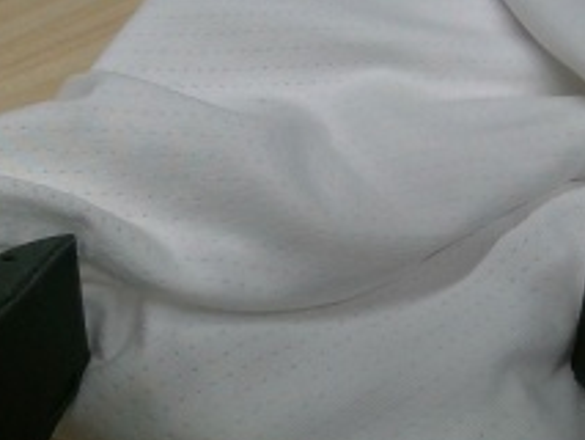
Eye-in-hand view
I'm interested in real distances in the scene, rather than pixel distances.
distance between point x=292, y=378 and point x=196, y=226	1 inch
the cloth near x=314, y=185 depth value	4 inches
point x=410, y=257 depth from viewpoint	4 inches
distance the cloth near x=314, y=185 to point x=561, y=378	2 inches
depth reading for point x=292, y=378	3 inches
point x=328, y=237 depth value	4 inches
